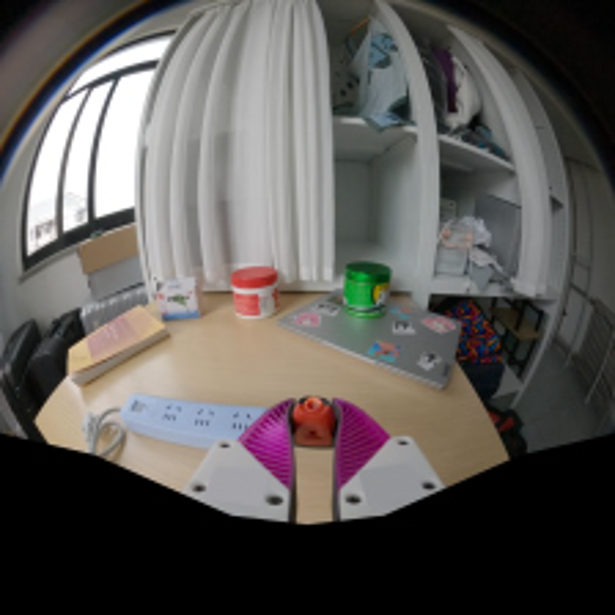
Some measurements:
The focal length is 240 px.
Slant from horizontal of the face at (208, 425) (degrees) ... 3°
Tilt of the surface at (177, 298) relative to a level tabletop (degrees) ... 82°
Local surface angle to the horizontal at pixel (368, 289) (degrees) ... 87°
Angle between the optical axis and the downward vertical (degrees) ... 65°
